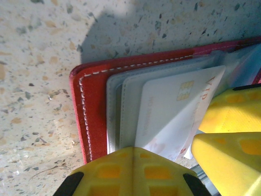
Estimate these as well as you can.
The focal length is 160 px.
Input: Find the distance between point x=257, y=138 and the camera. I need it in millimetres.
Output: ~77 mm
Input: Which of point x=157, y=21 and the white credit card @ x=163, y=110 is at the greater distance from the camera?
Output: the white credit card @ x=163, y=110
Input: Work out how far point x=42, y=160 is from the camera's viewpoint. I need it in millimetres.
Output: ~74 mm
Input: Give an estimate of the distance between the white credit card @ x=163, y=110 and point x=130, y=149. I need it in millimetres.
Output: ~27 mm
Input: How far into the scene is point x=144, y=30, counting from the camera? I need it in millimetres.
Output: ~63 mm
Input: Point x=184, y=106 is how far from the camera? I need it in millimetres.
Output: ~92 mm
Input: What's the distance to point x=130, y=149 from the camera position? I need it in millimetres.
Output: ~85 mm
